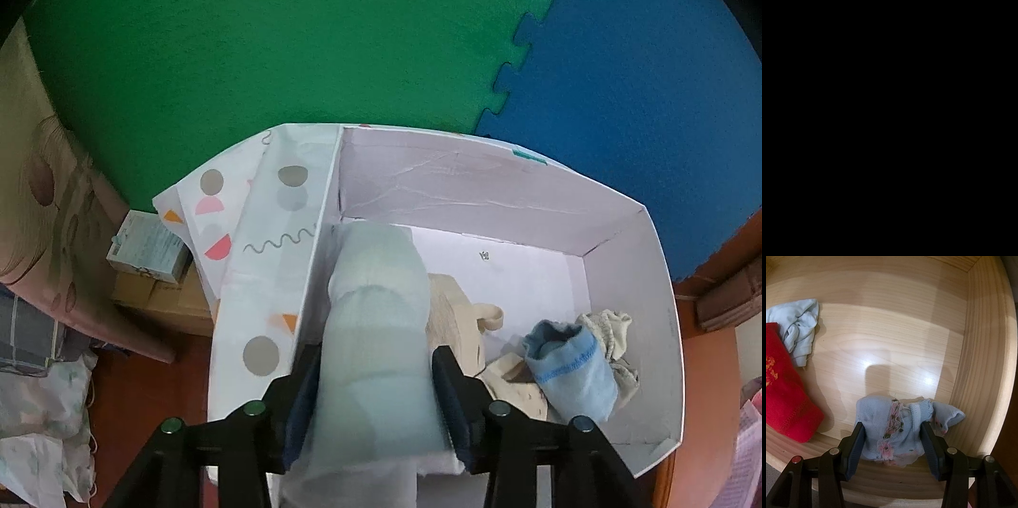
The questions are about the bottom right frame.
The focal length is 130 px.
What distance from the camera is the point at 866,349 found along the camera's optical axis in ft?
0.437

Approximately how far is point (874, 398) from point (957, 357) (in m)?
0.103

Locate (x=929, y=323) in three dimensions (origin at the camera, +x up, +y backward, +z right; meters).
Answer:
(0.064, -0.133, 0.040)

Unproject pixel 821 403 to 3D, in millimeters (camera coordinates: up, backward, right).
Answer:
(-23, -137, -80)

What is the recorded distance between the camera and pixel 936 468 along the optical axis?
0.196ft

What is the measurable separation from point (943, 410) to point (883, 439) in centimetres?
5.2

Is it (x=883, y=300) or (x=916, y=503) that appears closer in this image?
(x=916, y=503)

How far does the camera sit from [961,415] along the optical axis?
9.8 cm

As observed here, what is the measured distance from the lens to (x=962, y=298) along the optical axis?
0.133 meters

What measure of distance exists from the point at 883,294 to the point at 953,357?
10.5 centimetres

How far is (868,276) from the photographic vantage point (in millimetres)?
125

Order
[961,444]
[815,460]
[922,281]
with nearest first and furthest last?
[815,460] < [961,444] < [922,281]

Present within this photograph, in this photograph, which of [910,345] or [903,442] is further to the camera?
[910,345]

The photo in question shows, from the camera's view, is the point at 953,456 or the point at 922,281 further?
the point at 922,281

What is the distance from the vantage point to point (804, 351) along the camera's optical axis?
0.127m

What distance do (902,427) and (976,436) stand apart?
0.193ft

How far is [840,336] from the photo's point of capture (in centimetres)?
13.2

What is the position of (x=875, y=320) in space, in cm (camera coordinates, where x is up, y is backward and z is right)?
(6.4, -13.0, -1.8)

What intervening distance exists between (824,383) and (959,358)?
0.152 metres

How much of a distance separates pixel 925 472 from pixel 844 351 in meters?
0.152

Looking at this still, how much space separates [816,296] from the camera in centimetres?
12.7

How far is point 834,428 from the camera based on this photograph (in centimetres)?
14.0

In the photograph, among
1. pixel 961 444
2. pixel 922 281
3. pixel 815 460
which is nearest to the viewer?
pixel 815 460
